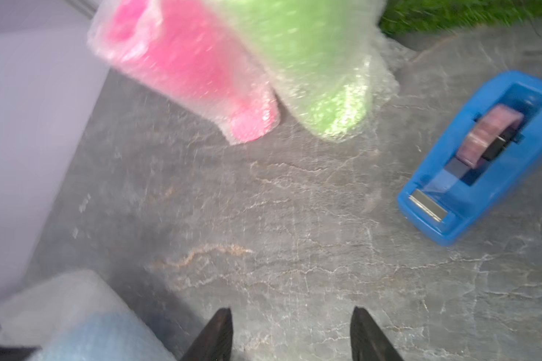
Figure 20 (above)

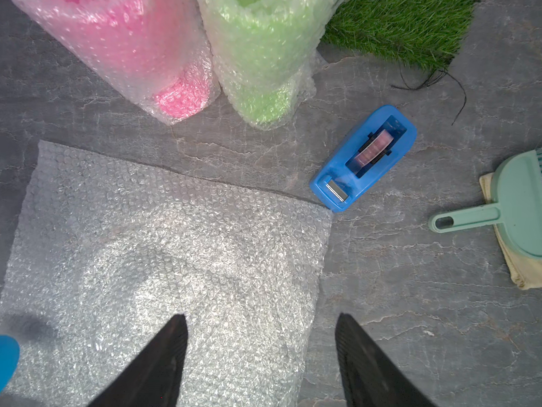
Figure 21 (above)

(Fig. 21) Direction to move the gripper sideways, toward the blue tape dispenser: right.
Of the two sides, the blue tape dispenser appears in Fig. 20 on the right.
